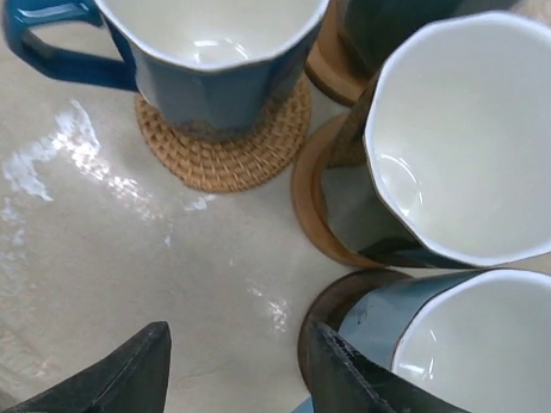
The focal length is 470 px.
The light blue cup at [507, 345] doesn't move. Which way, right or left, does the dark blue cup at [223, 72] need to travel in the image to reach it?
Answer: right
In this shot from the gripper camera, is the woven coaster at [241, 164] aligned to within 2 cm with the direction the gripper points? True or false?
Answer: false
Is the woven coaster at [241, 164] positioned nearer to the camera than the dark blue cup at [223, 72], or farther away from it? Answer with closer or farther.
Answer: farther
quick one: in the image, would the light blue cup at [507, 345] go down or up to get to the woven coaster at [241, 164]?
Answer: up
